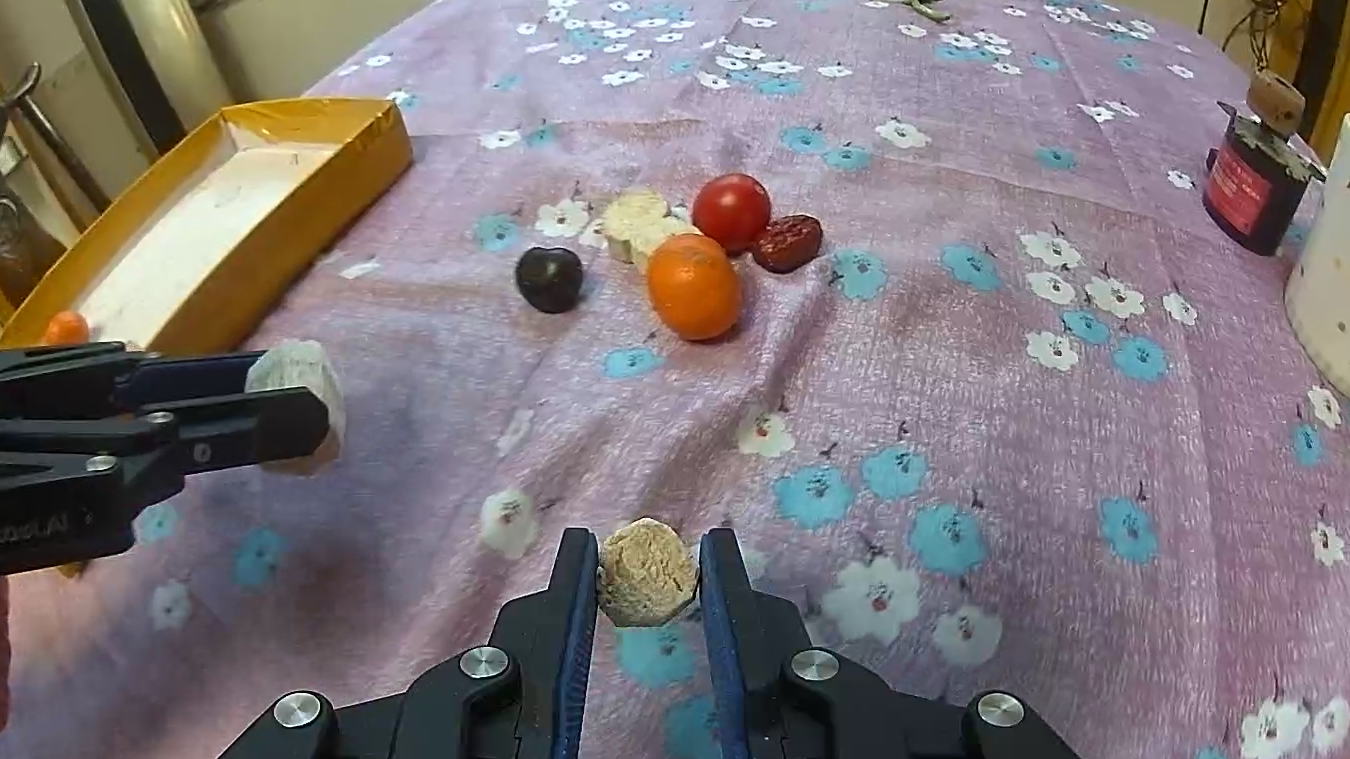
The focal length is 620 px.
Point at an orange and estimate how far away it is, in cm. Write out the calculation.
Position in the image: (693, 286)
Edges: (669, 238), (718, 336)
Size in pixels = sqrt((718 - 669)^2 + (336 - 238)^2) = 110 px
Real size ≈ 3.6 cm
Depth = focal length * real size / size in pixels = 620 * 3.6 / 110 = 20.3 cm
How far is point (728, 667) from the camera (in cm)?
8.3
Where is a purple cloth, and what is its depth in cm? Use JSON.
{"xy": [1032, 439], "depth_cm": 16.4}
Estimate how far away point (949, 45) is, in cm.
34.5
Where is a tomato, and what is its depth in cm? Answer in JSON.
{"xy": [732, 209], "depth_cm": 21.6}
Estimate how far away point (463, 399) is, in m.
0.21
